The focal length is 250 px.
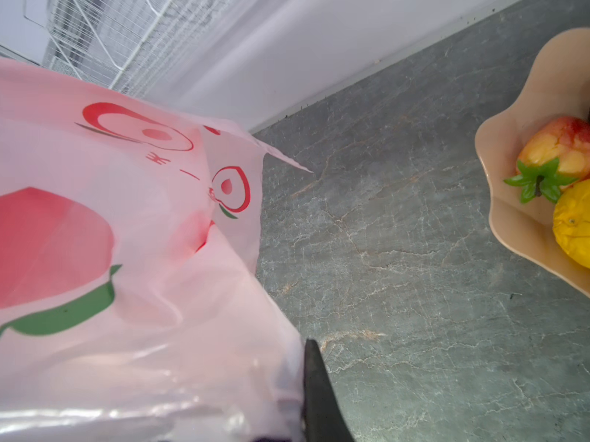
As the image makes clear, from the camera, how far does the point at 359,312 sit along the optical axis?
354mm

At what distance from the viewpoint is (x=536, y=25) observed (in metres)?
0.29

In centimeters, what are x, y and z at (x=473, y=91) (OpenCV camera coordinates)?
(23.8, -16.2, 31.9)

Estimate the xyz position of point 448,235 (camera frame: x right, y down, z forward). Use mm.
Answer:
(189, 16, 301)

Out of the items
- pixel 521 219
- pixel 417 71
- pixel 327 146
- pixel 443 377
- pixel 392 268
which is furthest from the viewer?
pixel 327 146

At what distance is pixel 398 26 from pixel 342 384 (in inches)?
20.51

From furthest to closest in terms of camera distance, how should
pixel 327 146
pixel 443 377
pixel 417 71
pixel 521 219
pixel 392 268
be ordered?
pixel 327 146 → pixel 417 71 → pixel 392 268 → pixel 443 377 → pixel 521 219

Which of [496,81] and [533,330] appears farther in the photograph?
[496,81]

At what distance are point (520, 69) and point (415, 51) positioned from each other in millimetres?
159

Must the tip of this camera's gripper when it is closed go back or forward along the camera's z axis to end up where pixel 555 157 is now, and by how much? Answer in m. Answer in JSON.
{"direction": "forward", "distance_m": 0.105}

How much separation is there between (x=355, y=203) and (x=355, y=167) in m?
0.06

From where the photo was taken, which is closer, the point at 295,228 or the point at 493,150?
the point at 493,150

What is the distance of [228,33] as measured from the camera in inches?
17.57

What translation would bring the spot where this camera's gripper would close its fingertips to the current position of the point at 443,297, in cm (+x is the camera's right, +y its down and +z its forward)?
(17.4, 3.6, 19.4)

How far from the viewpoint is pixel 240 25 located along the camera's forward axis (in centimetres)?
43.0

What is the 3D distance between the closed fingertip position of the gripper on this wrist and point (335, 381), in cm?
31.0

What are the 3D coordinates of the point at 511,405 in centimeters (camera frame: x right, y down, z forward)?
(20.5, 16.3, 23.4)

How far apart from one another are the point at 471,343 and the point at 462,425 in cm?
7.5

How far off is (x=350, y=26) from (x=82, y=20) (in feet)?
1.54

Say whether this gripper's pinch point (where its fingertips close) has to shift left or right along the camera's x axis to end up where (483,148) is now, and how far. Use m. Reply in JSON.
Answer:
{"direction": "right", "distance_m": 0.188}

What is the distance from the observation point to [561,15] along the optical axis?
0.898 feet

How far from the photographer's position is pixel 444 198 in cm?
31.3

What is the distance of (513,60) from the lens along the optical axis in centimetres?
29.6

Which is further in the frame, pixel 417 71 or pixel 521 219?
pixel 417 71

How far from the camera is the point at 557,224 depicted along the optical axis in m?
0.20

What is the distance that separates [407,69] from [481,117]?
149mm

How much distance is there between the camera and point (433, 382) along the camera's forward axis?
27.8 centimetres
